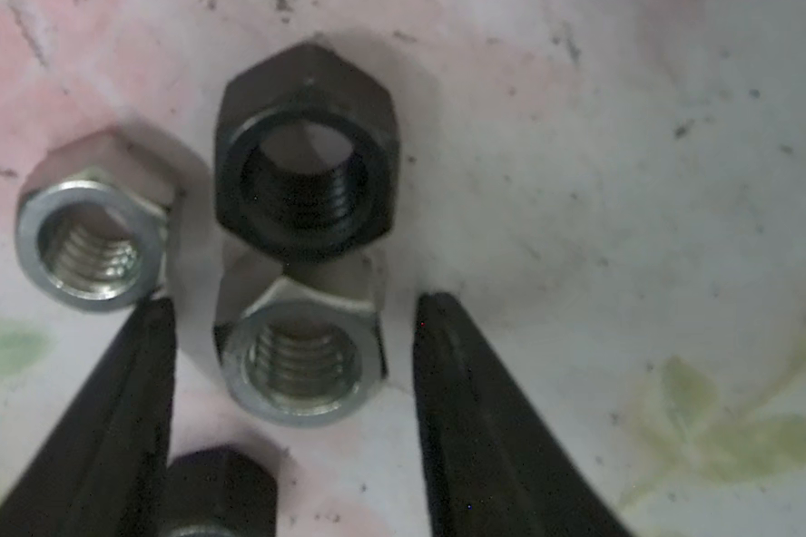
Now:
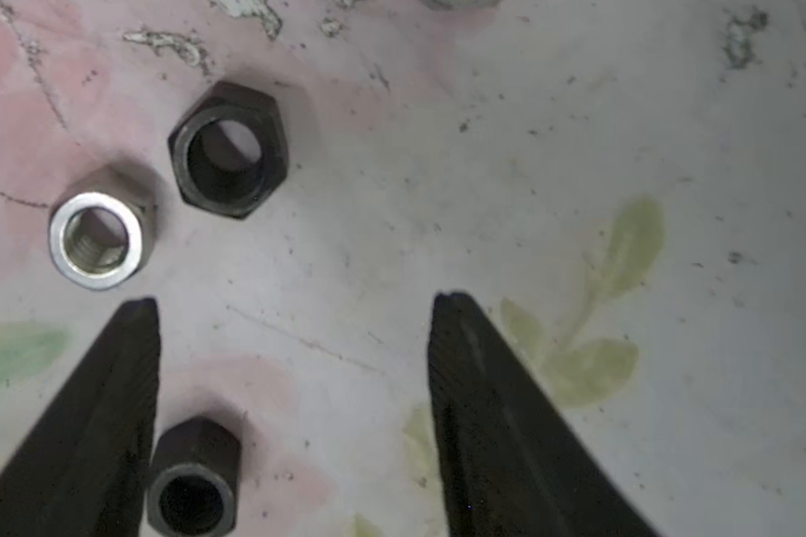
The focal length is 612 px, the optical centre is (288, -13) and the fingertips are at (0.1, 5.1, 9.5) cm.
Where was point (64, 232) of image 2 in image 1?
[44, 229]
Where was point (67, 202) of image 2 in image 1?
[49, 188]
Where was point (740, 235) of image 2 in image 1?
out of view
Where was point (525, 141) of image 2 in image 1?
[771, 159]
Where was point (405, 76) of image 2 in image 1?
[609, 46]
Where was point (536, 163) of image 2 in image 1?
[777, 192]
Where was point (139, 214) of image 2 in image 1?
[158, 211]
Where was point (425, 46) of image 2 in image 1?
[654, 3]
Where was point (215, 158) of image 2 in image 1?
[282, 161]
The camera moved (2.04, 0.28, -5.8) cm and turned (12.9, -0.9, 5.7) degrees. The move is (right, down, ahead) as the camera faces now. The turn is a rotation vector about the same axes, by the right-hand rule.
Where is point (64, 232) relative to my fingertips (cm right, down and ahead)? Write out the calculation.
Same point in image 1: (44, 229)
Lens distortion: small
With the camera's turn undone = (44, 229) rotated by (-12.9, 0.9, -5.7) degrees = (59, 432)
Parallax in y = 432 - 232 = 200 px
Pixels from centre = 432 - (-13) = 445 px
Depth = (focal length * move down - pixels from centre * move ahead) / parallax = (612 * 0.28 - 445 * (-5.8)) / 200 = (171.36 - (-2581)) / 200 = 2752.36 / 200 = 13.8 cm
Right of the camera: about -5.0 cm
Down from the camera: about 5.2 cm
From the fingertips = (right, down, depth) - fingertips = (-5.0, 5.2, 13.8) - (0.1, 5.1, 9.5) = (-5.1, 0.1, 4.3) cm
Would the fingertips close on that exact spot? no
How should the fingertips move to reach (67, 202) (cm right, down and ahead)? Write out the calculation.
Same point in image 1: (49, 188)
Lens distortion: small
With the camera's turn undone = (49, 188) rotated by (-12.9, 0.9, -5.7) degrees = (64, 380)
Parallax in y = 380 - 202 = 178 px
Pixels from centre = 380 - (-13) = 393 px
Depth = (focal length * move down - pixels from centre * move ahead) / parallax = (612 * 0.28 - 393 * (-5.8)) / 178 = (171.36 - (-2279.4)) / 178 = 2450.76 / 178 = 13.8 cm
Right of the camera: about -5.0 cm
Down from the camera: about 4.5 cm
From the fingertips = (right, down, depth) - fingertips = (-5.0, 4.5, 13.8) - (0.1, 5.1, 9.5) = (-5.1, -0.6, 4.3) cm
Would the fingertips close on that exact spot? no
